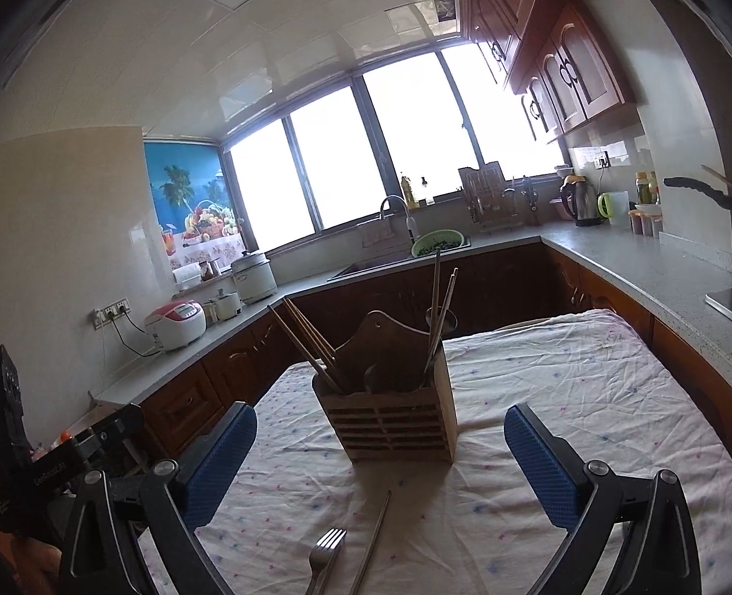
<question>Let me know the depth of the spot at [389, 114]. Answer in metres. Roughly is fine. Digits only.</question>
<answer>1.9</answer>
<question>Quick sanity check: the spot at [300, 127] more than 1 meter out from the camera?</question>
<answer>yep</answer>
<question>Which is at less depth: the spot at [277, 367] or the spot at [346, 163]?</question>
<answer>spot at [277, 367]</answer>
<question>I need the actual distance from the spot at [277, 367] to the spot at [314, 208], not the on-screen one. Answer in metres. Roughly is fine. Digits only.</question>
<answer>1.3</answer>
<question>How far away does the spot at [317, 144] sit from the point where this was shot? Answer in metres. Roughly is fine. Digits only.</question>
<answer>2.2</answer>
